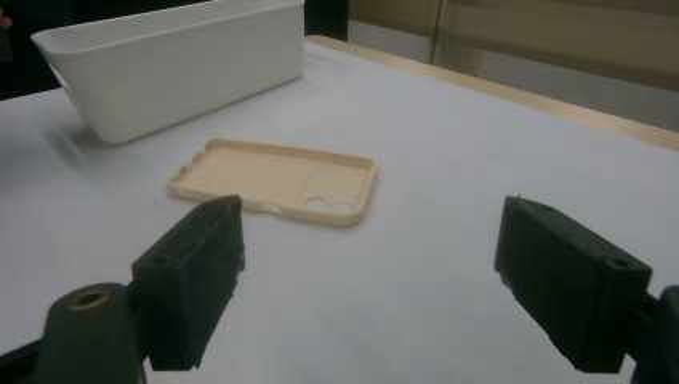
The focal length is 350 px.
Q: What is the Euclidean distance between the bin at pixel [184, 68] and the case at pixel [273, 176], in cm? Answer in JSON.
A: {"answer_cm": 15.8}
Q: Depth-wise, the bin at pixel [184, 68] or the case at pixel [273, 176]: which comes first? Answer in JSON.
A: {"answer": "case"}
Q: Which lies at the greater depth: the spot at pixel [439, 183] or the spot at pixel [290, 327]? Answer in JSON.
A: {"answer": "spot at pixel [439, 183]"}
Q: What depth would a depth sensor at the camera report for the spot at pixel [261, 90], in cm? Answer in JSON.
A: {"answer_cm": 43.5}
Q: Where along the depth axis is the spot at pixel [626, 295], counting from the camera, in cm? Answer in JSON.
A: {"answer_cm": 6.4}
Q: How far back from the lens is the spot at pixel [647, 157], in cm? Answer in JSON.
A: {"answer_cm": 31.2}
Q: Estimate the real-world distance between the spot at pixel [626, 295] and the spot at pixel [647, 157]. Use cm. Answer in JSON.
A: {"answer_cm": 33.9}
